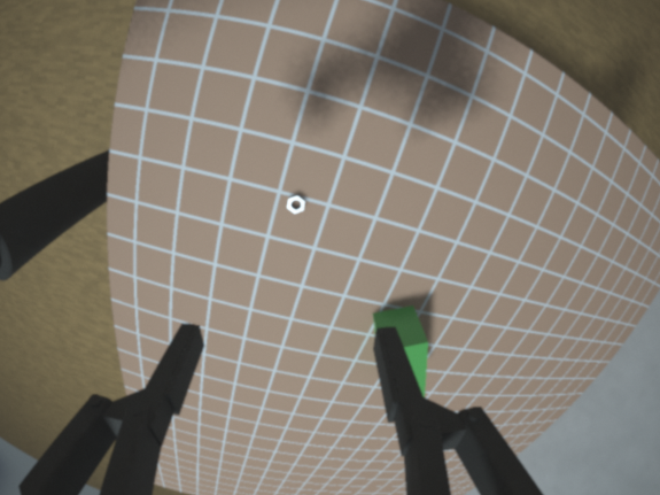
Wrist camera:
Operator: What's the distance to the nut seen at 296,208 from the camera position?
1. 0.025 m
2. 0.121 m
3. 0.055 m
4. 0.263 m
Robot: 4
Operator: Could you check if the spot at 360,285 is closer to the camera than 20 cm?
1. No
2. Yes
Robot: 1
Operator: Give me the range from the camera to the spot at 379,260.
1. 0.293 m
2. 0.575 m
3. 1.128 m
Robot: 1
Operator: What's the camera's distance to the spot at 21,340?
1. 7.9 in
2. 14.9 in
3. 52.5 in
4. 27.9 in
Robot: 3
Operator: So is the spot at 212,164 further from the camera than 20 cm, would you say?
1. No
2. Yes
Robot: 2
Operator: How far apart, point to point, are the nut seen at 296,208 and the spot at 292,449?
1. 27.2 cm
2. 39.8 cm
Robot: 2
